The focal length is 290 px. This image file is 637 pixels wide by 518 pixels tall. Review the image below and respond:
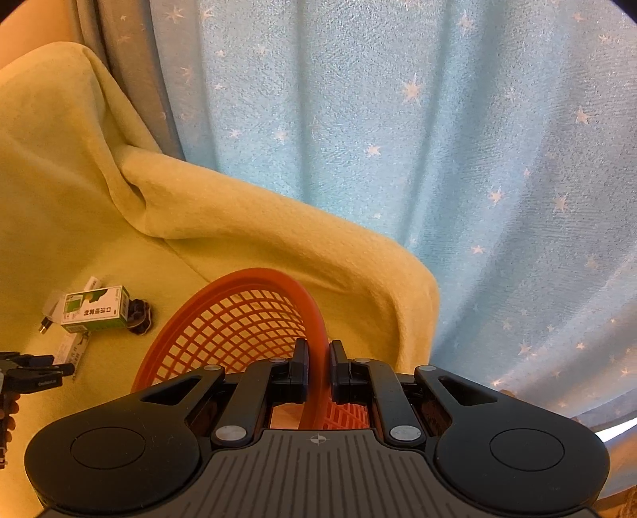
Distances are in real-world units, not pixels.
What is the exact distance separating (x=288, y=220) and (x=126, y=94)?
467mm

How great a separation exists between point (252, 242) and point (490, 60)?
35.8 cm

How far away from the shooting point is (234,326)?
0.781 ft

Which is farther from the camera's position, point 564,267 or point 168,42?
point 168,42

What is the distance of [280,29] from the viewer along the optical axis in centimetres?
27.2

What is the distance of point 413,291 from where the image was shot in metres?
0.289

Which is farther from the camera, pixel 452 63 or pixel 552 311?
pixel 552 311

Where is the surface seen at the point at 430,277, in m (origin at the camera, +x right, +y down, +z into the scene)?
(0.122, 0.002, 0.312)

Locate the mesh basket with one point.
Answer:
(239, 319)

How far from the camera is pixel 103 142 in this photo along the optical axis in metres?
0.372

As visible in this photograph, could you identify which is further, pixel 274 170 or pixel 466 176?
pixel 274 170

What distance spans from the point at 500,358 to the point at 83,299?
66.0cm

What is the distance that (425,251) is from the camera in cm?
48.6

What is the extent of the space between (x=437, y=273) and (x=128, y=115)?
0.648m

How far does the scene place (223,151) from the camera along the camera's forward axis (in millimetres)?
444

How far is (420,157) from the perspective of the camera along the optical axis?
0.369m

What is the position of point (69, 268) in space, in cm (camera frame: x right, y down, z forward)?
(-46.6, -1.5, 41.1)

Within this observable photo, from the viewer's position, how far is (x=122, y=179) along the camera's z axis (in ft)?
1.387
